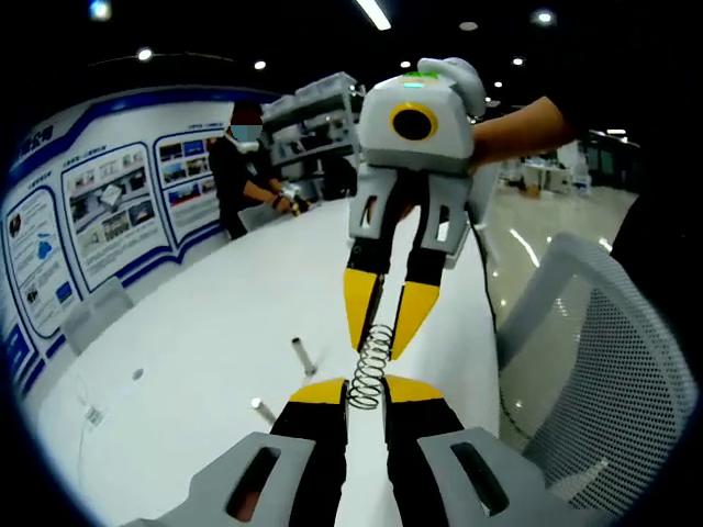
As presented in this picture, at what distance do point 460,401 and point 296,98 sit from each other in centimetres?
273.8

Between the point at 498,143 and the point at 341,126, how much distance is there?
2156 mm

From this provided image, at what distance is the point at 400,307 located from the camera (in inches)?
4.96

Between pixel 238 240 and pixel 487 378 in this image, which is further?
pixel 238 240

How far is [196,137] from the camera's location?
1.684 m

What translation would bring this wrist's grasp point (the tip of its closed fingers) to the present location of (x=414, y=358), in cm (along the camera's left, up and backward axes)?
(-6.6, -5.3, -15.3)

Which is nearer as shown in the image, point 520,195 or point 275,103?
point 275,103

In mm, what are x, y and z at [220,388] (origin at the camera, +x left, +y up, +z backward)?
(200, -173, -261)

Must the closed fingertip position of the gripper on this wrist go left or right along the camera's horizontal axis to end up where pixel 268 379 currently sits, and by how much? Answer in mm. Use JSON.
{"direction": "left", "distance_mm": 126}

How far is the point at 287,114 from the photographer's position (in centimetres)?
208.0

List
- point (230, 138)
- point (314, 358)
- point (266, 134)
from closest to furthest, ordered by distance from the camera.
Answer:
1. point (314, 358)
2. point (230, 138)
3. point (266, 134)

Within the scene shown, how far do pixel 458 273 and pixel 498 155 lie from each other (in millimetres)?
276

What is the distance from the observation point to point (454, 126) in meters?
0.107

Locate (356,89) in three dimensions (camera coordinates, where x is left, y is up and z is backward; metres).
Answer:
(0.024, 1.977, -2.014)

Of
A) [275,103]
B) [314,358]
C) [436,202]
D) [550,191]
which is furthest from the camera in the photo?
[550,191]

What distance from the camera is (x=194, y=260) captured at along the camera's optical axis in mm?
1891

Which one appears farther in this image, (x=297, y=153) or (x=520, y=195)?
(x=520, y=195)

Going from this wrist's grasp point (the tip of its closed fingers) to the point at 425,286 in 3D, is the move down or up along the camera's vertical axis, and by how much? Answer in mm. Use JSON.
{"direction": "up", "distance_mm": 49}

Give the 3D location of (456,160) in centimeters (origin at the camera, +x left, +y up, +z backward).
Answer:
(-6.2, 6.9, -12.8)

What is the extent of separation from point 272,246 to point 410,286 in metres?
0.817

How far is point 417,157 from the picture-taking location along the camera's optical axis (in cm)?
13.4

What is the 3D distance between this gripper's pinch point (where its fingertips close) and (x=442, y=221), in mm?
105

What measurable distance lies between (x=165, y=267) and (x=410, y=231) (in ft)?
6.942

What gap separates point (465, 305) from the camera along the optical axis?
0.336 m

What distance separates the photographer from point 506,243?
82.28 inches

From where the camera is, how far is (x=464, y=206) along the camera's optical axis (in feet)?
0.450

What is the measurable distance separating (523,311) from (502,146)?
188 millimetres
